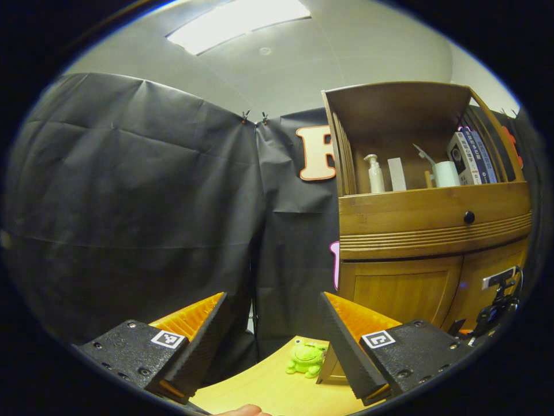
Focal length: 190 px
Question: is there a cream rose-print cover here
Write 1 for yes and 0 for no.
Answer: 0

Question: Which object has the greater depth, the spot at pixel column 276, row 234 or the spot at pixel column 402, row 261?
Answer: spot at pixel column 276, row 234

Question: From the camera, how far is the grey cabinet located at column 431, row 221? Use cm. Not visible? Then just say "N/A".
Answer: N/A

Question: The spot at pixel column 375, row 232 closer than 60 cm to the lens? Write 1 for yes and 0 for no.
Answer: 1

